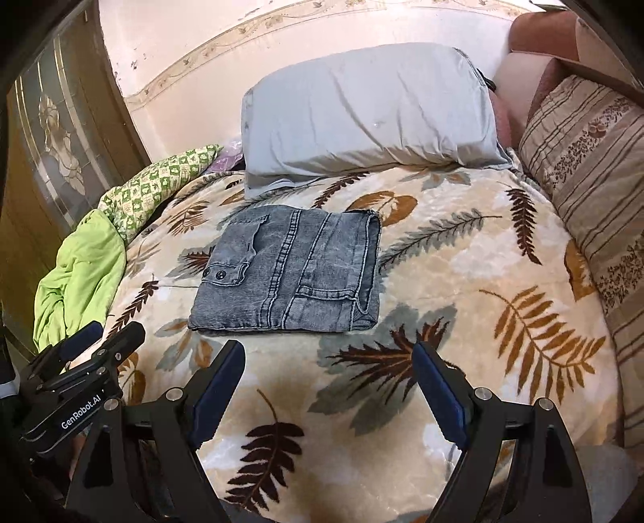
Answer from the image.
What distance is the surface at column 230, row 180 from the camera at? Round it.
67 centimeters

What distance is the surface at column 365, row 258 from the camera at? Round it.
30 centimeters

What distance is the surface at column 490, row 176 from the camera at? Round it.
42 centimeters

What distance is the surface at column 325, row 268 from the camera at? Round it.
28 centimeters

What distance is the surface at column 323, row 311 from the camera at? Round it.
25 centimeters

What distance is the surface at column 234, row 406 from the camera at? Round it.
23 centimeters

